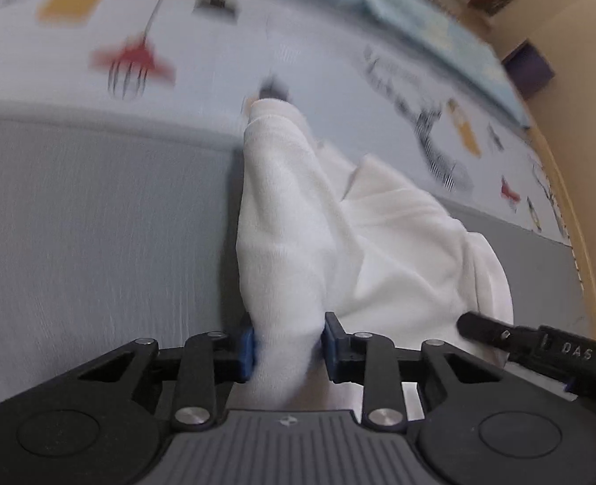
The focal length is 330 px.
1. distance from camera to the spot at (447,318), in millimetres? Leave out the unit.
201
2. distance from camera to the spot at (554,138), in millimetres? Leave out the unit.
1068
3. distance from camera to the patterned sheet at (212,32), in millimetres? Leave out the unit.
297
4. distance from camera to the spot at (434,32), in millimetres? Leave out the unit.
700
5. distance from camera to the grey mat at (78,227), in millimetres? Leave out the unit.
169
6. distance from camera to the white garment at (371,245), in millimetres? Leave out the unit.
200
